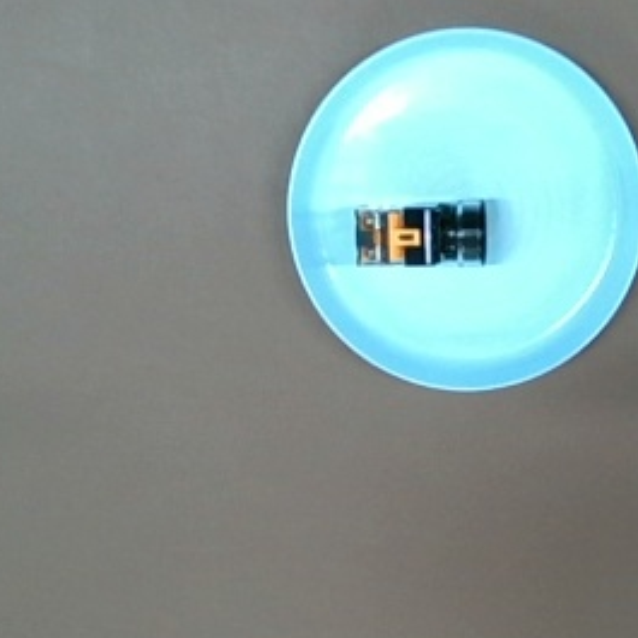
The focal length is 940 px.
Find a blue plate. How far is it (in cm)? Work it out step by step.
Pixel: (566, 292)
Edges: (468, 30), (468, 391)
Size in pixels = 391 - 30 = 361 px
Real size ≈ 18.7 cm
Depth = focal length * real size / size in pixels = 940 * 18.7 / 361 = 48.7 cm
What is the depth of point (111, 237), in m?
0.512
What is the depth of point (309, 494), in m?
0.549
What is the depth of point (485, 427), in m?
0.533
